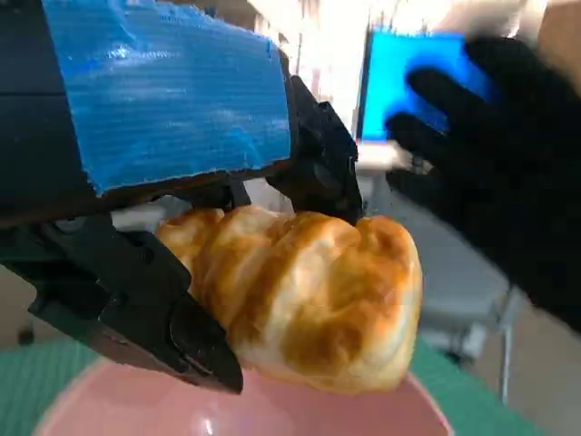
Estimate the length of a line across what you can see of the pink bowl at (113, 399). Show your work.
True span ≈ 19.3 cm
Edge pixels: (58, 397), (430, 397)
Span in pixels = 430 − 58 = 372 px
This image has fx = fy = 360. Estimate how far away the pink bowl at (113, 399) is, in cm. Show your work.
Depth = focal length × true span ÷ span in pixels = 360 × 19.3 ÷ 372 = 18.7 cm
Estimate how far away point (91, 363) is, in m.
0.329
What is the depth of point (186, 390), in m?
0.226
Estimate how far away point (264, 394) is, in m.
0.254
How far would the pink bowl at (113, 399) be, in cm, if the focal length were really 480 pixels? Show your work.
Depth = focal length × true span ÷ span in pixels = 480 × 19.3 ÷ 372 = 24.9 cm
